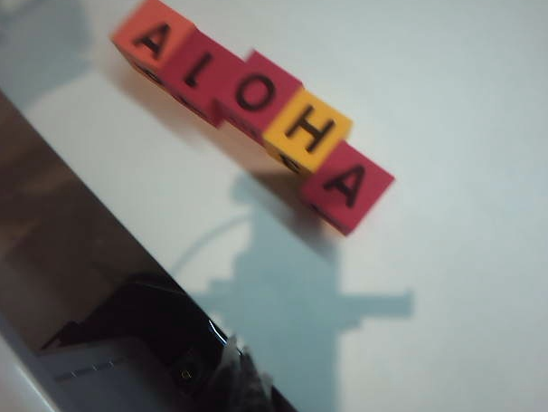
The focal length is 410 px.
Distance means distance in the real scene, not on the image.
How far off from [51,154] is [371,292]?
3.809 feet

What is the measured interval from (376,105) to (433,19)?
0.319ft

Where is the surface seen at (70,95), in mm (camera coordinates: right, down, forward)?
(-187, -102, 382)

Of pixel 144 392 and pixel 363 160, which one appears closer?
pixel 363 160

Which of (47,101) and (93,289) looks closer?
(47,101)

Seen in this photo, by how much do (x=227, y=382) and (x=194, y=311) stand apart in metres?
1.003

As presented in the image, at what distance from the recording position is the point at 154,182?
36.1 cm

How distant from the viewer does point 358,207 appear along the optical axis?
0.961 ft

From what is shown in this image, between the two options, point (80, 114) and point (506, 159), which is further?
point (80, 114)

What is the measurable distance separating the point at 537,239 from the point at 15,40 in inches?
19.71

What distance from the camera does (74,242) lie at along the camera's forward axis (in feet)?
3.848

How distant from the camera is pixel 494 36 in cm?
36.3

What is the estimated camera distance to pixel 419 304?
12.91 inches

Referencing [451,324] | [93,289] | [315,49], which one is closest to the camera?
[451,324]

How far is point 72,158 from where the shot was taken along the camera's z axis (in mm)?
371

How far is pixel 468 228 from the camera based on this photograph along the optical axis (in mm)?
335

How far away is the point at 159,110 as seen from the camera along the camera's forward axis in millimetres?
373

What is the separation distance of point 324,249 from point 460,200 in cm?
12.0

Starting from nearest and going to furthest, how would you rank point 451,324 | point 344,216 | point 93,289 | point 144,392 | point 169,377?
point 344,216 → point 451,324 → point 144,392 → point 169,377 → point 93,289

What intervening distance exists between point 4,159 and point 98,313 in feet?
1.902

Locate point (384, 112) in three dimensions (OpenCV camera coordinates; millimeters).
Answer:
(97, -81, 357)

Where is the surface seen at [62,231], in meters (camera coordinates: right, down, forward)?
(-0.599, 0.072, 1.179)

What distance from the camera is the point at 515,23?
363 mm
